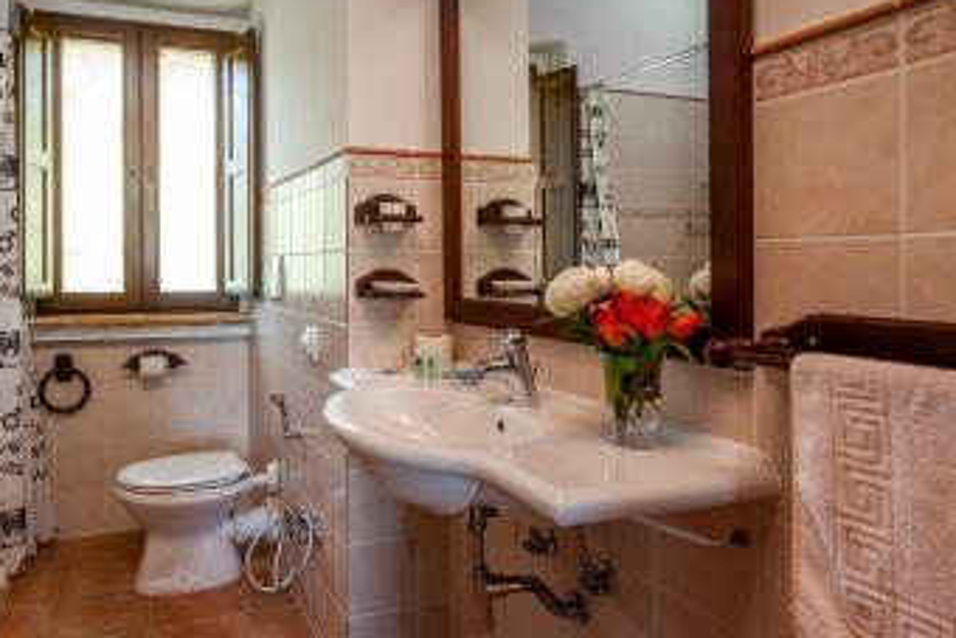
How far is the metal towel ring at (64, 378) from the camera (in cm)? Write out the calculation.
Edge pixels: (63, 352), (63, 415)
Actual size ≈ 26.0 cm
Size in the image = 415 − 352 = 63 px
Focal length ≈ 670 px
Depth = focal length × actual size ÷ size in the image = 670 × 26.0 ÷ 63 = 276.5 cm
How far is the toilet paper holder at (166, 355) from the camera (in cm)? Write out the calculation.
Edge pixels: (122, 364), (185, 360)
Actual size ≈ 26.7 cm
Size in the image = √((185 − 122)² + (364 − 360)²) = 63 px
Depth = focal length × actual size ÷ size in the image = 670 × 26.7 ÷ 63 = 284.0 cm
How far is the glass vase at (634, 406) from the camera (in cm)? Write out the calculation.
Edge pixels: (631, 356), (631, 447)
Actual size ≈ 14.7 cm
Size in the image = 447 − 356 = 91 px
Depth = focal length × actual size ÷ size in the image = 670 × 14.7 ÷ 91 = 108.2 cm
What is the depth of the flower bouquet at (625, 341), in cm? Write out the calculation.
Edge pixels: (631, 258), (633, 447)
Actual size ≈ 30.3 cm
Size in the image = √((633 − 631)² + (447 − 258)²) = 189 px
Depth = focal length × actual size ÷ size in the image = 670 × 30.3 ÷ 189 = 107.4 cm
